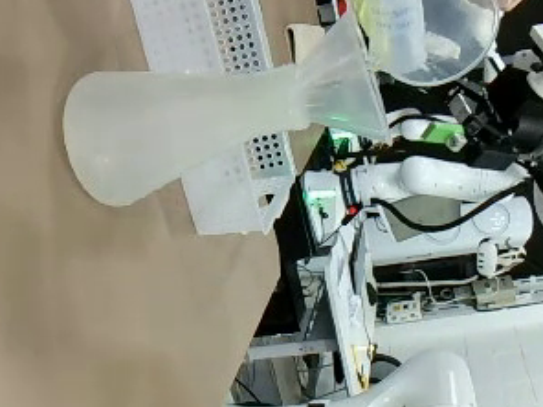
Question: i need the depth for the flask at pixel (x=175, y=132)
Report lengths in cm. A rough figure will do.
Answer: ~45 cm

Question: Point (x=321, y=178) closer than point (x=112, y=142)?
Answer: No

Question: does point (x=26, y=239) exceed 83 cm in distance from the camera
Answer: No

Question: Find the real distance, not the image one, between point (x=321, y=178) and the flask at pixel (x=175, y=132). Report lengths in cm. A rough figure will do.
Answer: ~158 cm

Question: How far is point (x=134, y=297) from me, looking through this camera in cm? A rough figure will do.
Answer: ~52 cm

Question: What's the range from the camera to point (x=226, y=202) in cm? A rough figure will do.
Answer: ~67 cm

Question: When you look at this picture and think about how far things are from the camera, which would you say is nearer, point (x=523, y=114) or point (x=132, y=402)?
Answer: Point (x=132, y=402)

Question: Not the pixel distance, the real one: how far is point (x=26, y=239) from point (x=112, y=142) in cm? A rough figure will do.
Answer: ~10 cm

